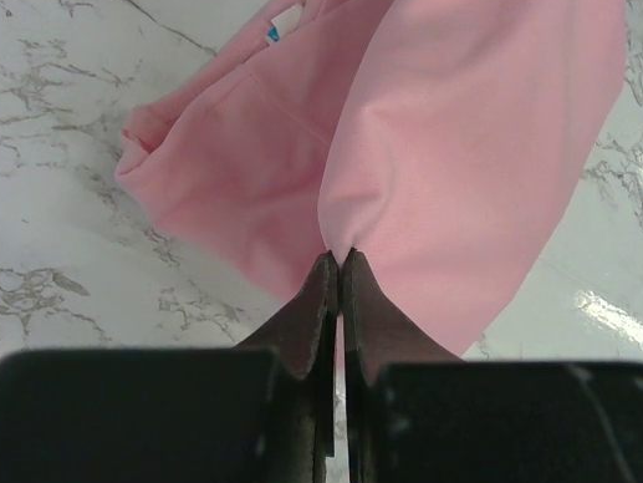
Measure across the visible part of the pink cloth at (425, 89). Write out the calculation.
Physical size ≈ 17.9 cm
Edges: (272, 1), (577, 176)
Size in the image = sqrt((577 - 272)^2 + (176 - 1)^2) = 352 px
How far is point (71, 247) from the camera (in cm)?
23.5
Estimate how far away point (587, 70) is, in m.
0.22
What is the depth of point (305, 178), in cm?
23.8
